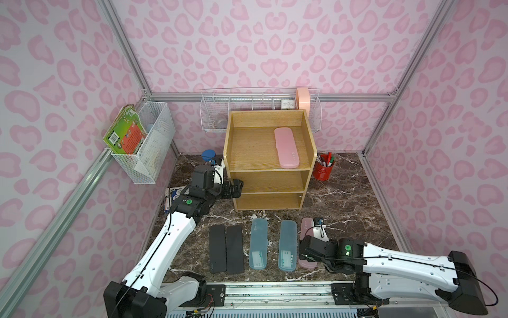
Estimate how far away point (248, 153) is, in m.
0.788
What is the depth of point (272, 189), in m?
0.860
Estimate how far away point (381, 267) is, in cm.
48.1
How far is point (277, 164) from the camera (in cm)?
74.8
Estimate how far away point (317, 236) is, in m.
0.691
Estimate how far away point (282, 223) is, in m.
0.929
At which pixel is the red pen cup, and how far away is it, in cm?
(322, 170), 105.8 cm
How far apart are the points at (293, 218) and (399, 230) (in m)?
0.516
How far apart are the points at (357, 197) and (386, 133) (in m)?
0.394
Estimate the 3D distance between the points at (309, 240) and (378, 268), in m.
0.178
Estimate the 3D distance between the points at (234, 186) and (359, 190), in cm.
71.8
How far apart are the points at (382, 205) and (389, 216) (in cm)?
6.4
